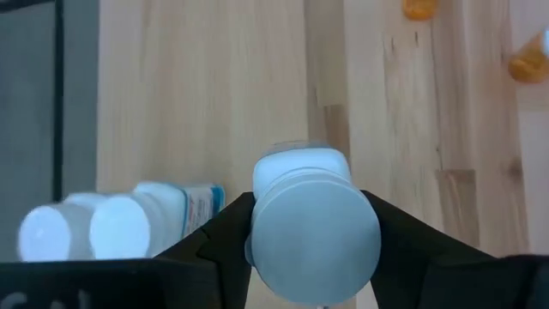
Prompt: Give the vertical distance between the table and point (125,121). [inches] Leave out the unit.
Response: 0.0

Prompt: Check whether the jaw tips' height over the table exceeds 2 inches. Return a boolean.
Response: true

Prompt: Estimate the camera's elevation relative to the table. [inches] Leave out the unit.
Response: 8.0

